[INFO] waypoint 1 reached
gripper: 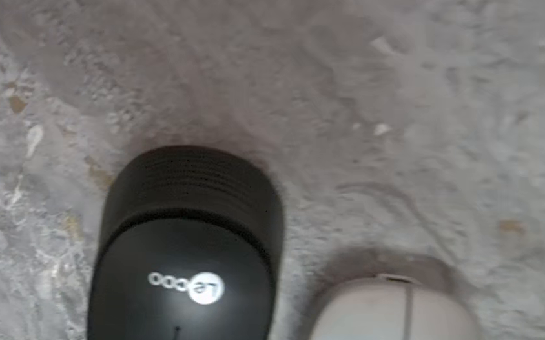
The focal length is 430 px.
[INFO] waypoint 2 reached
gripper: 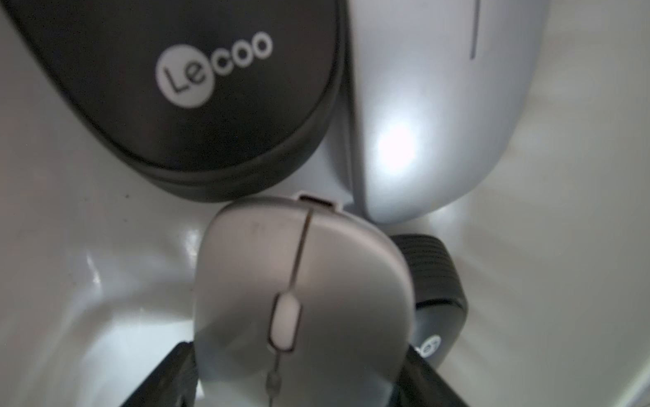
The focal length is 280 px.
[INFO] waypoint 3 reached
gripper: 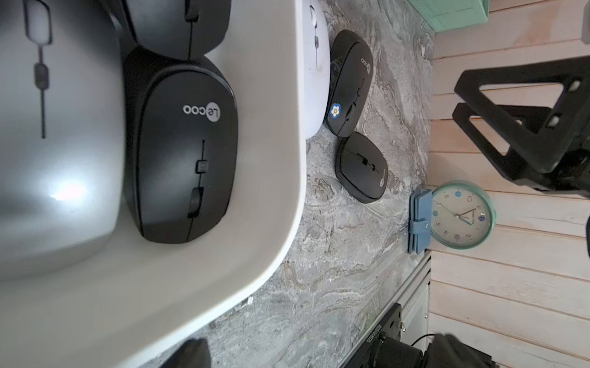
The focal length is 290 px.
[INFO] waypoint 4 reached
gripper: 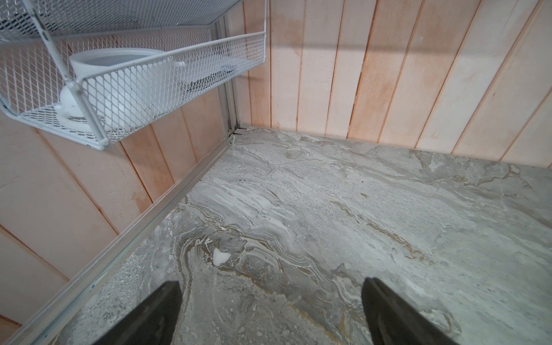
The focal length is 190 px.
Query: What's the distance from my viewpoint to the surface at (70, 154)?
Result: I'd say 22.8 cm.
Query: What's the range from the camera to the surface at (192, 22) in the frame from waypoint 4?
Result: It's 32.5 cm away.
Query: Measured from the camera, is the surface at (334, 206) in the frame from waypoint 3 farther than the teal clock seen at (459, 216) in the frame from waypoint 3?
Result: No.
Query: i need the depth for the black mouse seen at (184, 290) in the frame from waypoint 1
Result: About 11.6 cm.
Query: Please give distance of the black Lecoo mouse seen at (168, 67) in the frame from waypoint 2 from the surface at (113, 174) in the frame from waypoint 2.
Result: approx 4.1 cm
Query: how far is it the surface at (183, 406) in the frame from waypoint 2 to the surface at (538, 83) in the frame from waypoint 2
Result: Estimated: 13.2 cm.
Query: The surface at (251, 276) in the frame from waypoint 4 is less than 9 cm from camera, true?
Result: No.
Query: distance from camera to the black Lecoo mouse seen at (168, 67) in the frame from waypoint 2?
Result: Roughly 4.4 cm from the viewpoint.
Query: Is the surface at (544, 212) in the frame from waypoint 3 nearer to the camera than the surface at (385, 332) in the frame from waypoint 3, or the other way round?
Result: Pretty sure it's the surface at (385, 332) in the frame from waypoint 3.
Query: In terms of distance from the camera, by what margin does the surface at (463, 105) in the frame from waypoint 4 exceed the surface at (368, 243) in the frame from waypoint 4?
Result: Close to 11.4 cm.
